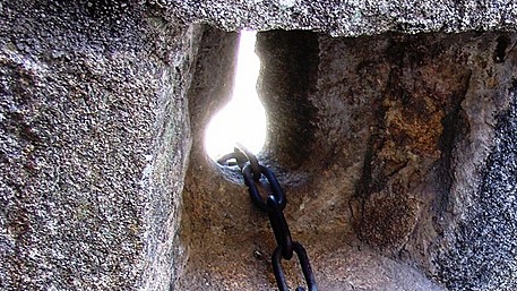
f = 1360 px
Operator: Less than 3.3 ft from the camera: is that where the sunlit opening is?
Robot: No.
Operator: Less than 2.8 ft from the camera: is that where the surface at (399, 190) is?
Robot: No.
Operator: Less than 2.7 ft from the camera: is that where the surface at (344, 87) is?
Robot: No.
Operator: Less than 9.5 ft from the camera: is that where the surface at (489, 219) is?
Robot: Yes.
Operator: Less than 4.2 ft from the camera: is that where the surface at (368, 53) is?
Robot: No.
